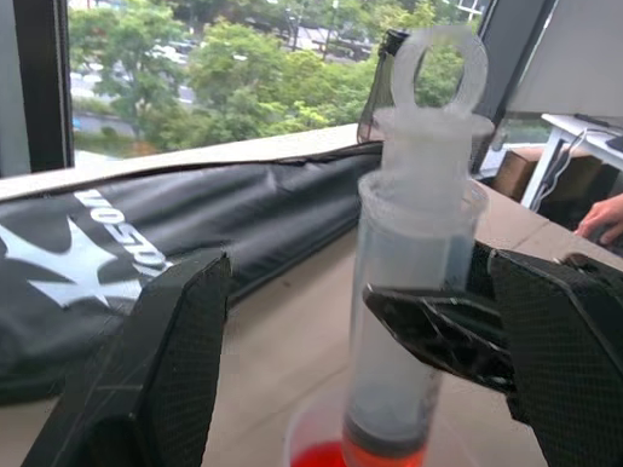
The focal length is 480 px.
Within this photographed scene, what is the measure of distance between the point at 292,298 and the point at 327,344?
0.178 ft

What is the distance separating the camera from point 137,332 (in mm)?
68

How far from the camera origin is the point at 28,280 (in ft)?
1.058

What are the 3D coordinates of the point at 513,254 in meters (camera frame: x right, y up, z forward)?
(0.041, -0.004, 0.098)

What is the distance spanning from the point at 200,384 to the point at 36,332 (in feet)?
0.864

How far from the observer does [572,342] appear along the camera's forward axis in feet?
0.233

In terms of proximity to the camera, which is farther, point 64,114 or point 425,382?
point 64,114

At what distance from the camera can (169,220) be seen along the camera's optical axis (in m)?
0.412

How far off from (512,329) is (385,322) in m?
0.076

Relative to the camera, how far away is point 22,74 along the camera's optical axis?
1.848 feet

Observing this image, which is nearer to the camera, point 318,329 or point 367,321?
point 367,321

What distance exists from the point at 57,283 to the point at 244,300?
5.47 inches

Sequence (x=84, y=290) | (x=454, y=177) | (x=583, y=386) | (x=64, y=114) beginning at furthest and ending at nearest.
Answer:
(x=64, y=114), (x=84, y=290), (x=454, y=177), (x=583, y=386)

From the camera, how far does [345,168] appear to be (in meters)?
0.572

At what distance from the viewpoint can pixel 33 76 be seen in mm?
572

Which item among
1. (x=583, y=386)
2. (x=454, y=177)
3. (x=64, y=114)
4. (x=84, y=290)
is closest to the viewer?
(x=583, y=386)

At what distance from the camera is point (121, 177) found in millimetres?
458

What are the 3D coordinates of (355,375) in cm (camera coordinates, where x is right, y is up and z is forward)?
(1.8, -5.8, 19.5)

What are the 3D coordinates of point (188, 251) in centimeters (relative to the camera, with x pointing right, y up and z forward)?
(-9.9, -1.5, 38.8)

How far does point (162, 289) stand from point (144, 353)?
1.6 centimetres

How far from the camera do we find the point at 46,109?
60.2 cm

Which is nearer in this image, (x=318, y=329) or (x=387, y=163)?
(x=387, y=163)

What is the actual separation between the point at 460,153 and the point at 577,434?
9.8cm
